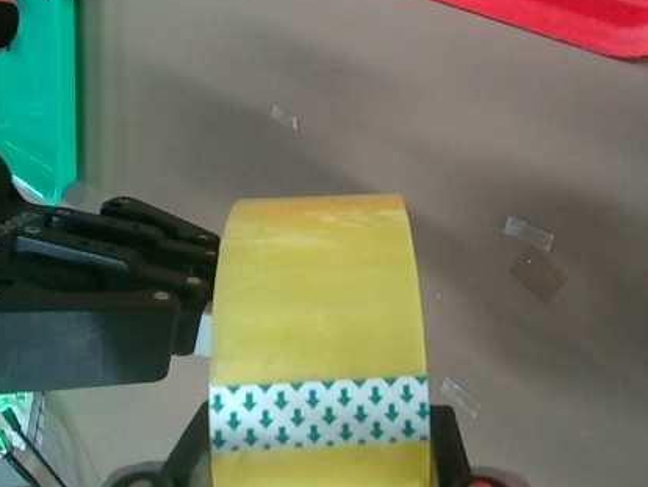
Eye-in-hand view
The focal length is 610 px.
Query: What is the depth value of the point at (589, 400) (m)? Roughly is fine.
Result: Looks like 0.35 m.
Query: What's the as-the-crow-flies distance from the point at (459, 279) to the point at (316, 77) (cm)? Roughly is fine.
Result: My estimate is 18 cm.
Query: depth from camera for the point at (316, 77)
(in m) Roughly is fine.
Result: Around 0.44 m.
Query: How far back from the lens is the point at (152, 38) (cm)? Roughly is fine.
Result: Its depth is about 56 cm.
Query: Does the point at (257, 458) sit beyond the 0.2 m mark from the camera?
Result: Nope
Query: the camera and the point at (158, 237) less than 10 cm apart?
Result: Nope
